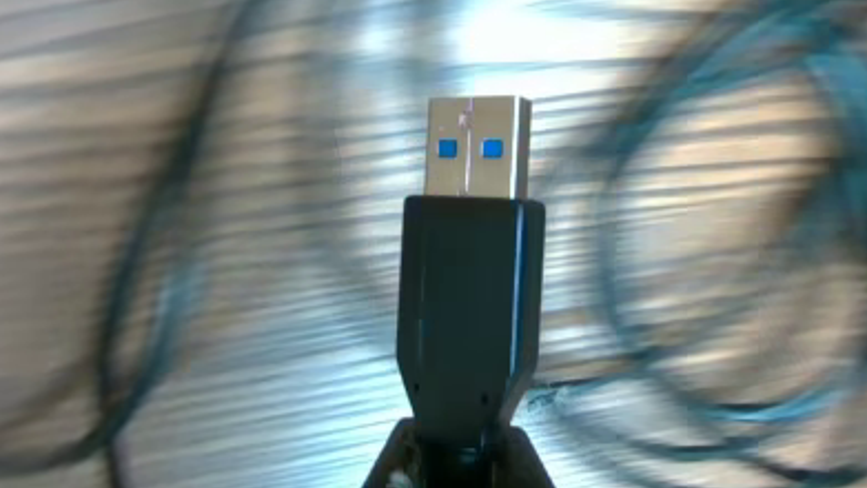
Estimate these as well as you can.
Prompt: Confirm or deny: the silver USB plug is wider than 3 cm.
Response: no

